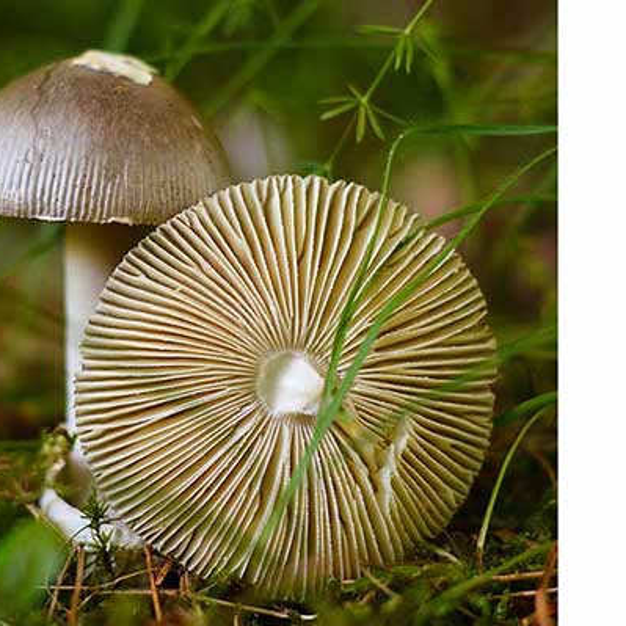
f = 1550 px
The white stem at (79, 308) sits 320 mm from the camera.
